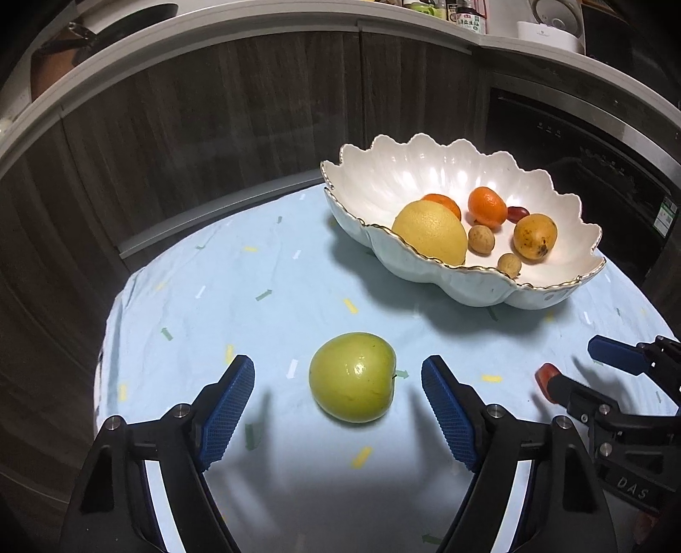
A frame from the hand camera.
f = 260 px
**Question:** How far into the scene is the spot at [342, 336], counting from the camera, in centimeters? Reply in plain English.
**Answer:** In camera coordinates, the spot at [342, 336] has a depth of 13.3cm.

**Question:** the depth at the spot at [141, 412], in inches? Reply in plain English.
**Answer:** From where the picture was taken, the spot at [141, 412] is about 5.1in away.

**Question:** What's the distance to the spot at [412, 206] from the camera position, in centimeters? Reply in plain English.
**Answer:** In camera coordinates, the spot at [412, 206] has a depth of 18.5cm.

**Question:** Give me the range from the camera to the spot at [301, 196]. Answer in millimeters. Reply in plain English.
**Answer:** The camera is separated from the spot at [301, 196] by 320mm.

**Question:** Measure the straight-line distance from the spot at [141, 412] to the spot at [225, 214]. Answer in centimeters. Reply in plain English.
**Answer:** The actual distance between the spot at [141, 412] and the spot at [225, 214] is close to 44.3cm.

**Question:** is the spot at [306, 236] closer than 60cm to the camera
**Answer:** Yes

